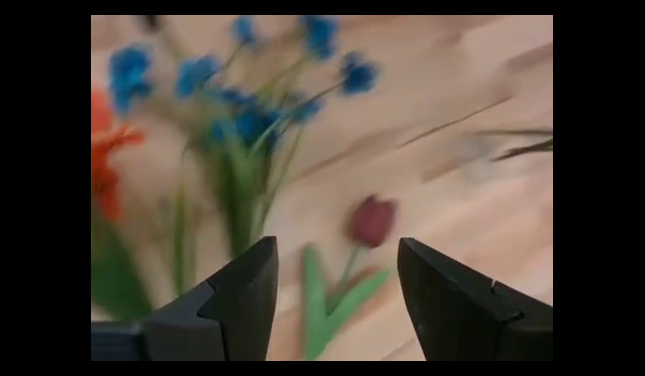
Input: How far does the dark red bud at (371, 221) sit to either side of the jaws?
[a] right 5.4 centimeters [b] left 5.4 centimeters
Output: [a] right 5.4 centimeters
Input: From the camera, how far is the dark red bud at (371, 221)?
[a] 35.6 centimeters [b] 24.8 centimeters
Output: [a] 35.6 centimeters
